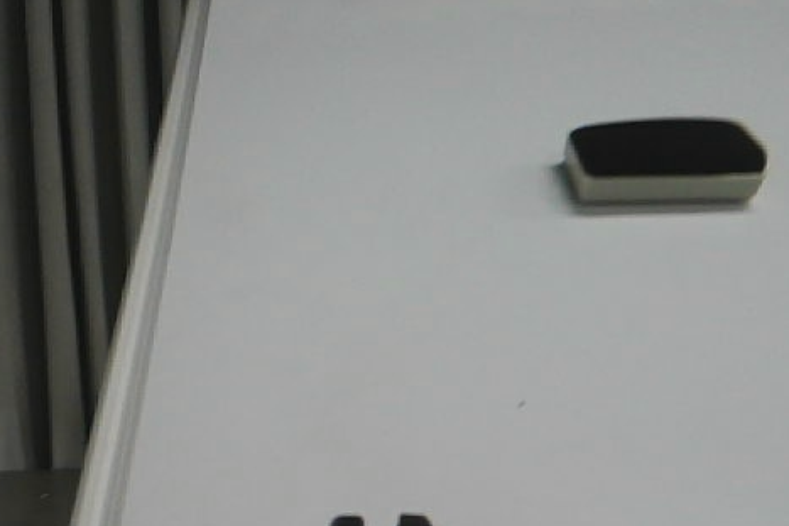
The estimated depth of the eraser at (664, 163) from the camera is 20 in.
